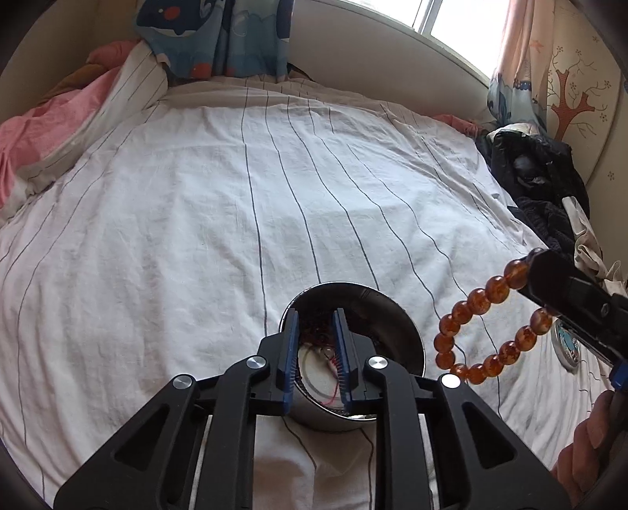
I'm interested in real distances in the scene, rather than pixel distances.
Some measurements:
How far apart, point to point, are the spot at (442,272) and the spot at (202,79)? 772 mm
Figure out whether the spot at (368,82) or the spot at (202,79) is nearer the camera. The spot at (202,79)
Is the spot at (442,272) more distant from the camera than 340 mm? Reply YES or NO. NO
